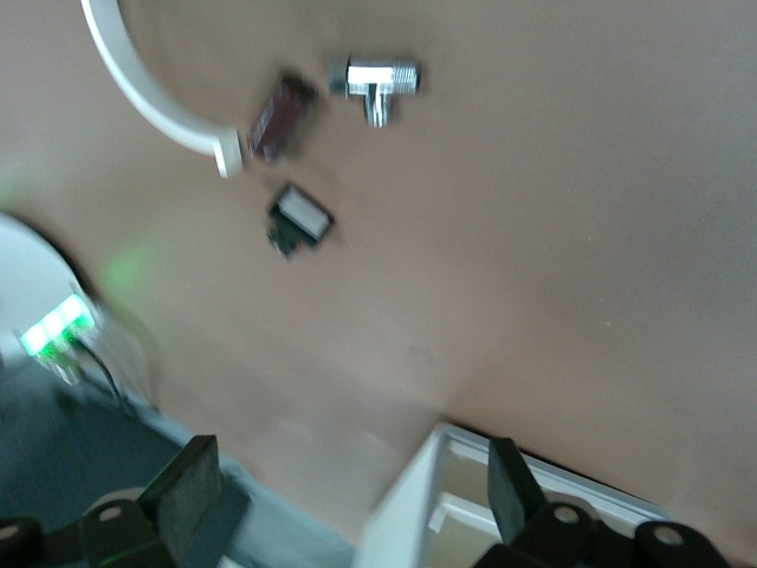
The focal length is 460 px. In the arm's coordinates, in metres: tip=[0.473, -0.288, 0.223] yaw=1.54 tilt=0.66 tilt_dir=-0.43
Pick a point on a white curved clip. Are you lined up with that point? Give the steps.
White curved clip: pixel (195, 133)
Spot straight below the gripper: (457, 180)
Offset right in the picture ~ -0.204 m
Offset up in the picture ~ 0.022 m
Picture right, in the arm's axes = (cos(yaw), sin(yaw)) = (cos(1.54), sin(1.54)) = (0.031, 1.000)
Picture up, in the arm's axes = (-sin(yaw), cos(yaw)) = (-1.000, 0.031)
Move = offset right * picture right + offset up * picture up = -0.204 * (0.031, 1.000) + 0.022 * (-1.000, 0.031) = (-0.028, -0.203) m
Target = tip + move = (0.473, -0.288) + (-0.028, -0.203) = (0.445, -0.491) m
Distance to move = sqrt((-0.028)**2 + (-0.203)**2) = 0.205 m
Lined up (within 0.02 m)? 0.205 >= 0.02, so no
